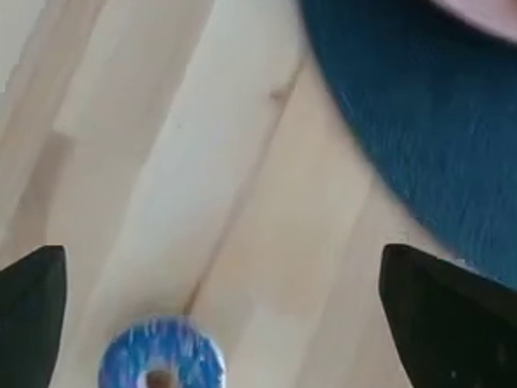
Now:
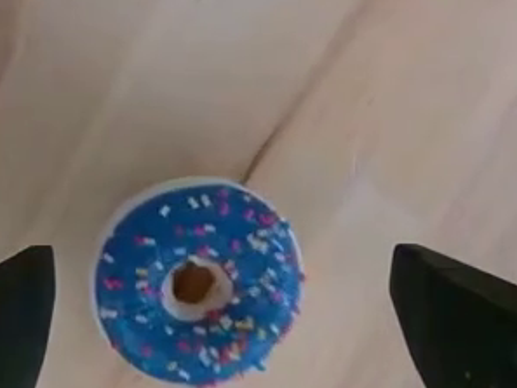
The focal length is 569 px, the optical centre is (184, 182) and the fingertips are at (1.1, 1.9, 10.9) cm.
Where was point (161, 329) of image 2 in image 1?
out of view
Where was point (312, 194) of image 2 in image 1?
[229, 316]
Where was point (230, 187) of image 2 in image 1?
[172, 318]
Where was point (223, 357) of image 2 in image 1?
out of view
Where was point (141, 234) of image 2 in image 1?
[125, 351]
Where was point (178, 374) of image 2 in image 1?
out of view
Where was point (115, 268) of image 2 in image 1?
[110, 373]
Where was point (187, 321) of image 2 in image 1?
out of view
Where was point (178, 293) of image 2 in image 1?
[148, 387]
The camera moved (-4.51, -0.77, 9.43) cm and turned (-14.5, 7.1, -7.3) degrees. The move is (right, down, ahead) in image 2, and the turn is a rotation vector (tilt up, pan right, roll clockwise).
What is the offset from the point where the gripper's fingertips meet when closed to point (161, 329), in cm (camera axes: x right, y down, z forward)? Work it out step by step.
Match in image 1: out of view, so can't triangulate
Estimated depth ~ 12.4 cm
Right of the camera = (x - centre x) * depth / focal length = (161 - 184) * 12.4 / 569 = -0.5 cm
Down from the camera = (y - centre y) * depth / focal length = (329 - 182) * 12.4 / 569 = 3.2 cm
From the fingertips = (right, down, depth) - fingertips = (-0.5, 3.2, 12.4) - (1.1, 1.9, 10.9) = (-1.6, 1.3, 1.5) cm
Is that point where the fingertips would close? maybe
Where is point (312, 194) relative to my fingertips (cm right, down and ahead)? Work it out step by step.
Match in image 1: (229, 316)
Lens distortion: small
Without the rotation = (229, 316) rotated by (14.5, -7.1, 7.3) degrees = (150, 170)
Disparity in x = 150 - 312 = -162 px
Pixels from centre = 150 - 184 = -34 px
Depth = (focal length * move right - pixels from centre * move ahead) / disparity = (569 * (-4.51) - (-34) * 9.43) / (-162) = (-2566.19 - (-320.62)) / (-162) = -2245.57 / (-162) = 13.9 cm
Right of the camera = (x - centre x) * depth / focal length = (312 - 184) * 13.9 / 569 = 3.1 cm
Down from the camera = (y - centre y) * depth / focal length = (194 - 182) * 13.9 / 569 = 0.3 cm
From the fingertips = (right, down, depth) - fingertips = (3.1, 0.3, 13.9) - (1.1, 1.9, 10.9) = (2.0, -1.6, 3.0) cm
Is that point where the fingertips would close? no
